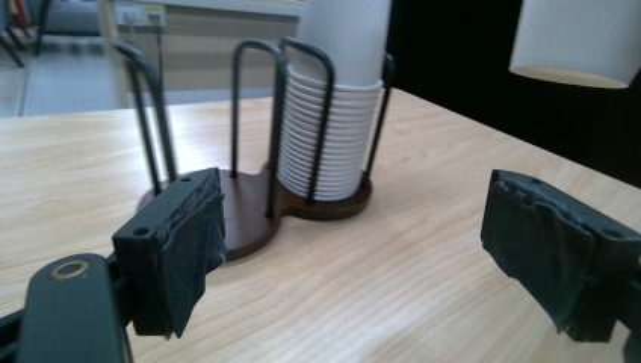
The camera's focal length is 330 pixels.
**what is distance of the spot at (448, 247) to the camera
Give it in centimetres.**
26.8 centimetres.

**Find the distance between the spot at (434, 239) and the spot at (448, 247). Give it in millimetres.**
12 millimetres.

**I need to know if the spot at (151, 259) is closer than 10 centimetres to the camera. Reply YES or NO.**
YES.

